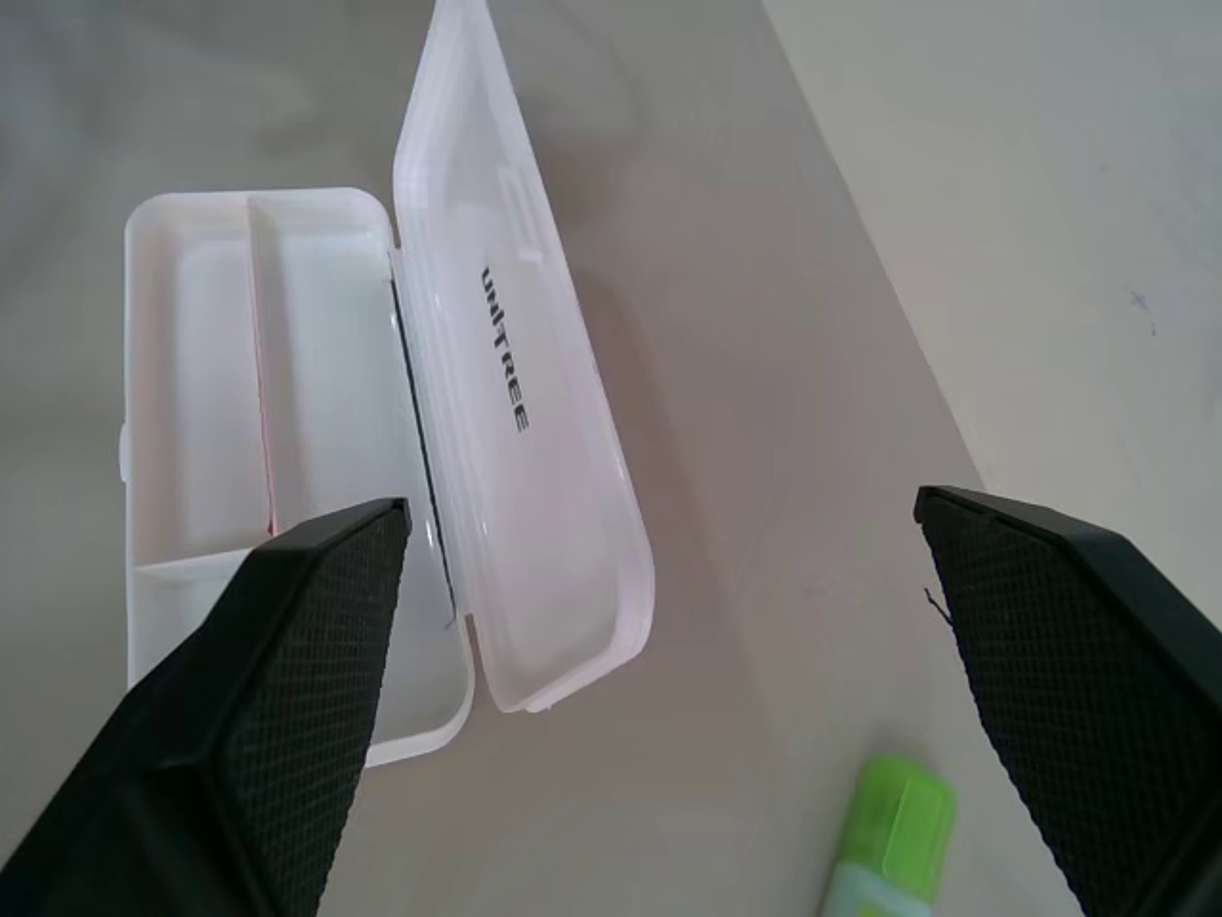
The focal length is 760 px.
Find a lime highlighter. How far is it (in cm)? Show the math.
Position in the image: (902, 816)
Opposite edges: (844, 832), (941, 860)
Size in the image = sqrt((941 - 844)^2 + (860 - 832)^2) = 101 px
Actual size ≈ 2.8 cm
Depth = focal length * actual size / size in the image = 760 * 2.8 / 101 = 21.1 cm
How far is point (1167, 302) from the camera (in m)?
0.367
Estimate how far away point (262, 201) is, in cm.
26.8
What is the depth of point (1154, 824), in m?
0.060
